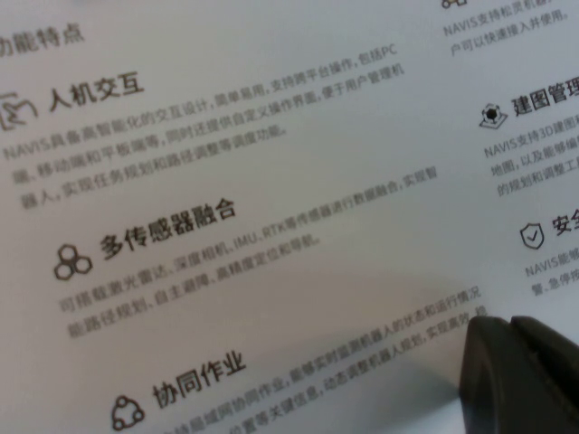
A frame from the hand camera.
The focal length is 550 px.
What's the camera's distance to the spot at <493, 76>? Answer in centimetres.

13.6 cm.

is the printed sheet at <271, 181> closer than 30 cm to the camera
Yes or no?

Yes.

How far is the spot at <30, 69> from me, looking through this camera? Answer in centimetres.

11.0 cm.

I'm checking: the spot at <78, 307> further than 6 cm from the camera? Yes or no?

Yes.

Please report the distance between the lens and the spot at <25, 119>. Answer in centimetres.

10.9 cm.

